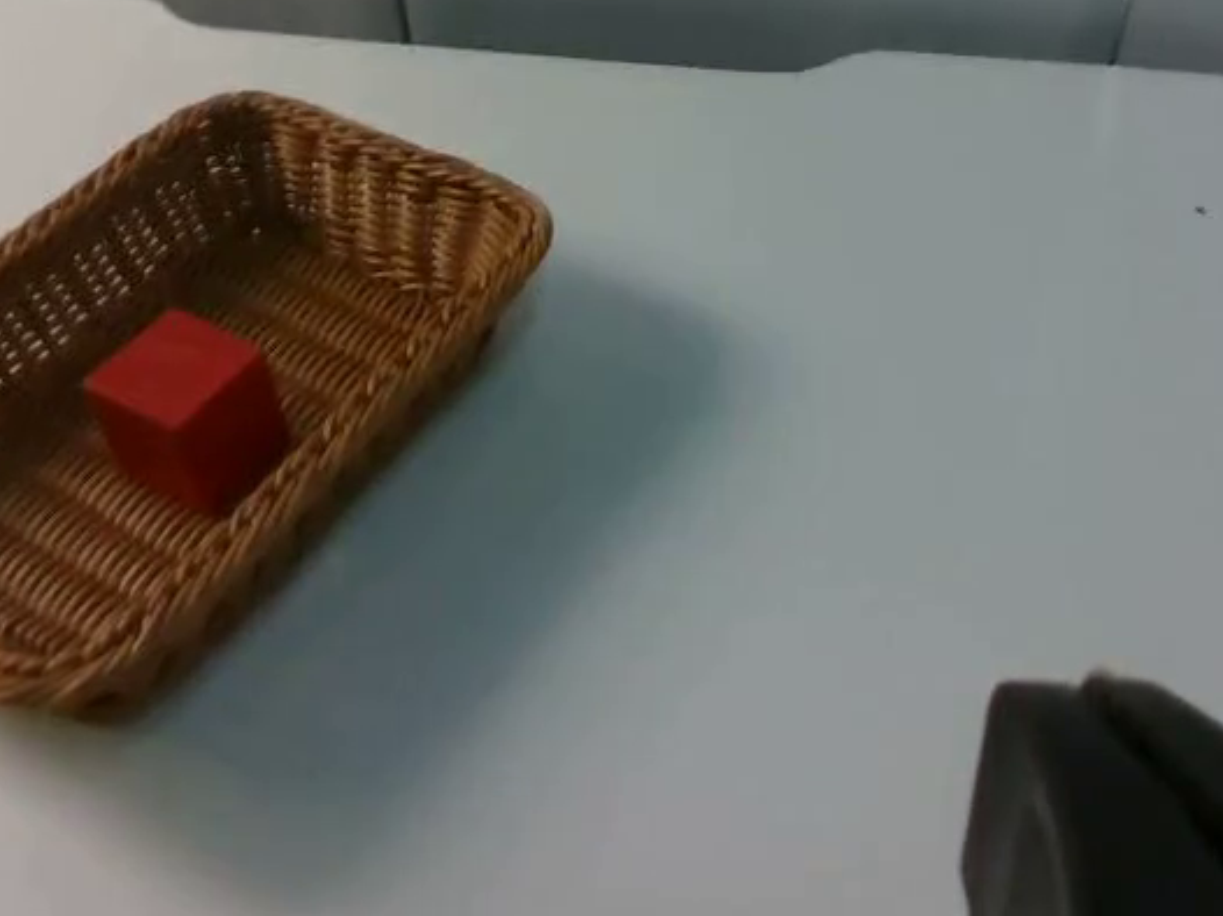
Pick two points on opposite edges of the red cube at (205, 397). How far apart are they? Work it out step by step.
Real size ≈ 7.5 cm
Edges: (128, 474), (255, 348)
Size in pixels = √((255 - 128)² + (474 - 348)²) = 179 px
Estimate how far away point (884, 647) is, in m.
0.50
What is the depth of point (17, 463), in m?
0.58
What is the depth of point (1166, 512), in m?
0.54
